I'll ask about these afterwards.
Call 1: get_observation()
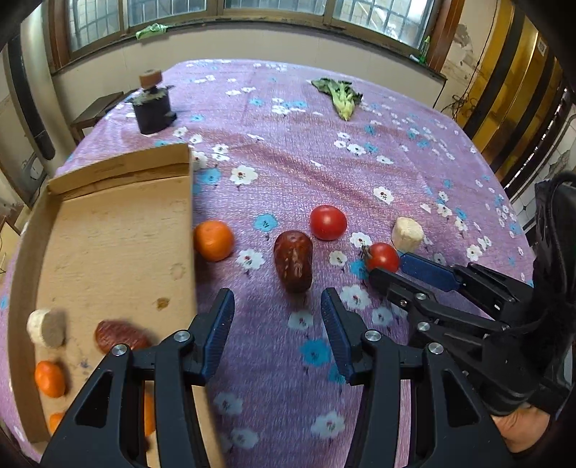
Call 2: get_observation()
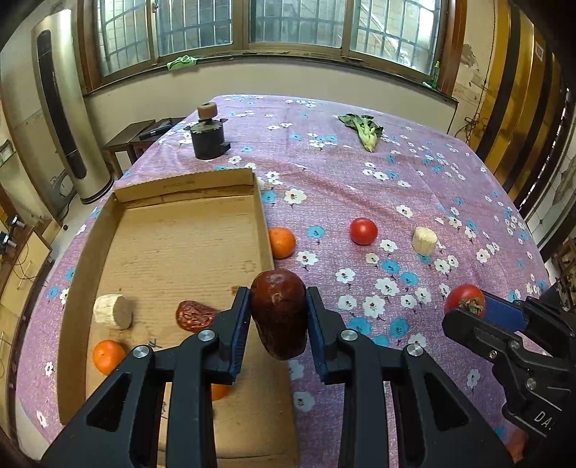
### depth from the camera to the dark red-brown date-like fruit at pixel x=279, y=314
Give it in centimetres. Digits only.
10.0

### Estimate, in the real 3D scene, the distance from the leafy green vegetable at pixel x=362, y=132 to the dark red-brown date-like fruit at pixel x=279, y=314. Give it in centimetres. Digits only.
44.1

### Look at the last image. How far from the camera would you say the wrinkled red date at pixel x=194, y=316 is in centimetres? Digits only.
15.8

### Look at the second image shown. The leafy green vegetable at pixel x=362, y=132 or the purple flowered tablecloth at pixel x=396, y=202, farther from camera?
leafy green vegetable

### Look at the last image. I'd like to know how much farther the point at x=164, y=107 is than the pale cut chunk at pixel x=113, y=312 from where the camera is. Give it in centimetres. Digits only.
106.7

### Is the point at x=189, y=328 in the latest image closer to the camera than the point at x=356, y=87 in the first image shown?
yes

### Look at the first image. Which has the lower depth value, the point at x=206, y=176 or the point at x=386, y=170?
point at x=206, y=176

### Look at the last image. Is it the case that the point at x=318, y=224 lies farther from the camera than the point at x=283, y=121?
no

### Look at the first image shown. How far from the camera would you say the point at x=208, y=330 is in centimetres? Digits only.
8.2

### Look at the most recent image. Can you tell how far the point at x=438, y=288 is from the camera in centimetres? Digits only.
20.3

